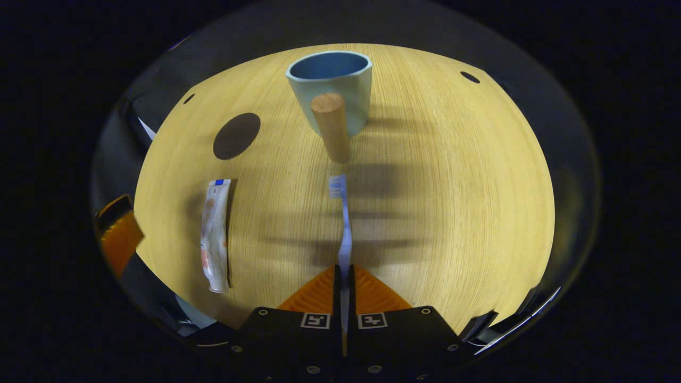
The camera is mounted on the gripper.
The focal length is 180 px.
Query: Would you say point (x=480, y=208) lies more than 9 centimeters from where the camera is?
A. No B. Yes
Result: B.
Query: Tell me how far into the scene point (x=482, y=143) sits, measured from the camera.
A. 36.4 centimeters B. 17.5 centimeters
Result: B.
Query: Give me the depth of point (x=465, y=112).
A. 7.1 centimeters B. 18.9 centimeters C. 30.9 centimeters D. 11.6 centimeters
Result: B.
